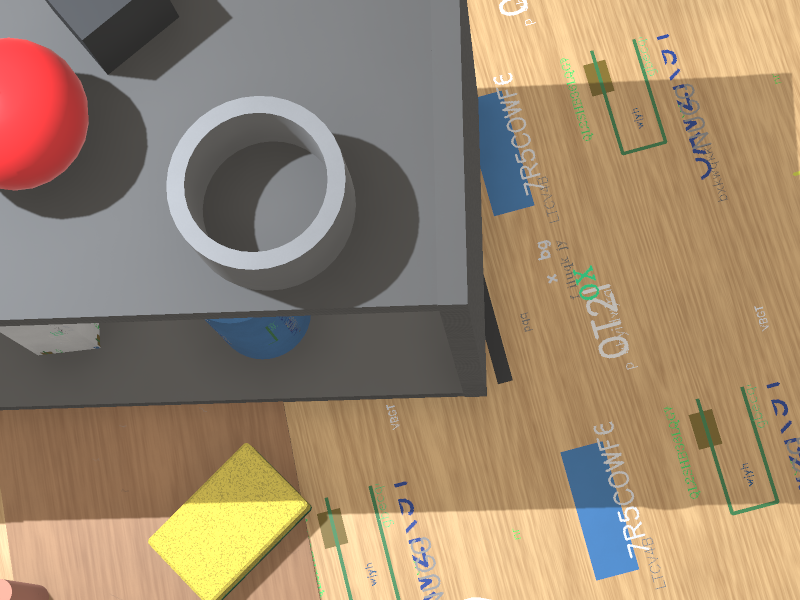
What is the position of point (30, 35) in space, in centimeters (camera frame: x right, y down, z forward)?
(-21.2, -15.2, 92.4)

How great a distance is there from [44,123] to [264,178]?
0.12m

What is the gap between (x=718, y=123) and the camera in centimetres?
119.6

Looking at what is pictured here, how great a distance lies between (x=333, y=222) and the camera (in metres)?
0.83

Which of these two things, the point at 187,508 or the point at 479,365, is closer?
the point at 479,365

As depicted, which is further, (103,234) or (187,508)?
(187,508)

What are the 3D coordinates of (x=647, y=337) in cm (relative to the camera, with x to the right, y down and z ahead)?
(17.9, 2.7, 116.5)

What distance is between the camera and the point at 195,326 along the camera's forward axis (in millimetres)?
1179

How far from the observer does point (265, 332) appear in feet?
3.56

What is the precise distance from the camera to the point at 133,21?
0.89 metres

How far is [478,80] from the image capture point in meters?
1.22

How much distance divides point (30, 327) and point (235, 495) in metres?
0.18

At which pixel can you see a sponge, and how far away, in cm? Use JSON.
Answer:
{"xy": [229, 524], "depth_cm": 113.3}

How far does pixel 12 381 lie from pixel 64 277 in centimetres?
31.7

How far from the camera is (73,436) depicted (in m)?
1.18

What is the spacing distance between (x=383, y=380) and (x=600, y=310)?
0.17 m

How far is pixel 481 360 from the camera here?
106.8 cm
